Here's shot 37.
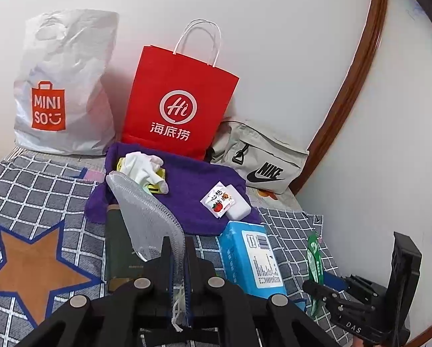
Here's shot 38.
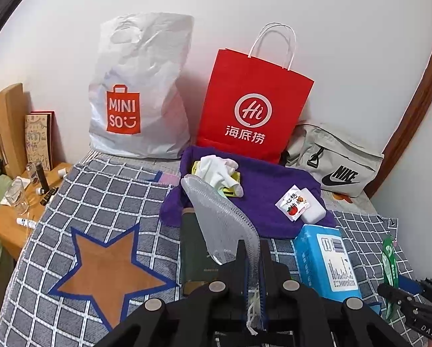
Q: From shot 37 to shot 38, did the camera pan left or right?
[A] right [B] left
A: [B] left
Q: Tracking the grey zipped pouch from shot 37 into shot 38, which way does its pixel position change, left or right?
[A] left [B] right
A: [B] right
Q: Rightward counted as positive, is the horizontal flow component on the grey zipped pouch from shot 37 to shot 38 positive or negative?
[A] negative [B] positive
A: [B] positive
